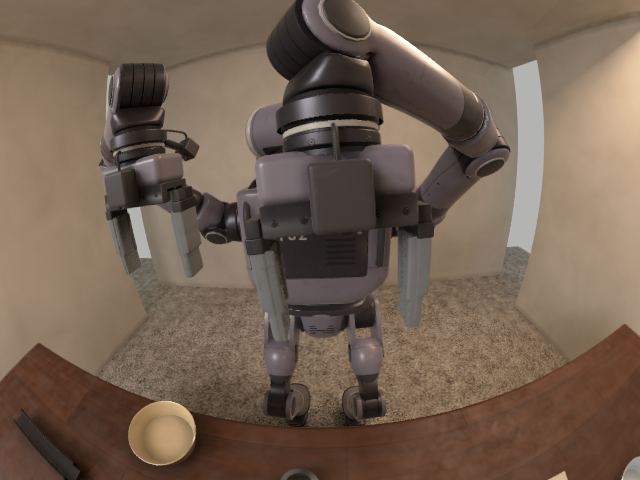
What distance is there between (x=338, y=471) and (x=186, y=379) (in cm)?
136.4

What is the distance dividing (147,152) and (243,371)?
1466mm

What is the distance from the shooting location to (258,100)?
5.624ft

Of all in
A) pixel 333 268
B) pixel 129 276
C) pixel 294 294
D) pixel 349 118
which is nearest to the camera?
pixel 349 118

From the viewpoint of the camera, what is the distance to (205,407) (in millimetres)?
1010

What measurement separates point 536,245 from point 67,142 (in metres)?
3.511

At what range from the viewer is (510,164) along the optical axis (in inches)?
71.14

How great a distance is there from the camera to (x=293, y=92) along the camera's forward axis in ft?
0.408

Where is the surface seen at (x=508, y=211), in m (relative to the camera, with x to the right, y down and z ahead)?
(1.956, -0.296, 1.968)

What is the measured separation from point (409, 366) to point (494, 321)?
2.959ft

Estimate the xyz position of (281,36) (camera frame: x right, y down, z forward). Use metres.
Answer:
(-0.024, -0.127, 0.112)

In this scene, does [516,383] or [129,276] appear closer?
[516,383]

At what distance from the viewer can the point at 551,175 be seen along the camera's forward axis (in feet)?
3.829

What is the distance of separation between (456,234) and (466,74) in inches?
60.70

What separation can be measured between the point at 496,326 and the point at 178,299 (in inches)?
112.39

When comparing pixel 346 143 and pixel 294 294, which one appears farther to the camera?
pixel 294 294

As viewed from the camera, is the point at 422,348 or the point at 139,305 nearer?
the point at 422,348

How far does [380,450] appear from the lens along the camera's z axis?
290 millimetres

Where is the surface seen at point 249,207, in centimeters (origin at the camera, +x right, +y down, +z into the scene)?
(-14.5, -6.7, 48.2)

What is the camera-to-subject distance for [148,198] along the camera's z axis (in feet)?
0.647

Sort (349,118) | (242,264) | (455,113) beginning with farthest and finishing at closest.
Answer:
(242,264)
(455,113)
(349,118)

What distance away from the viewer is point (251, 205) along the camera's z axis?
0.482 m

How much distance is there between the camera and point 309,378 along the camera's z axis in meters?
1.263
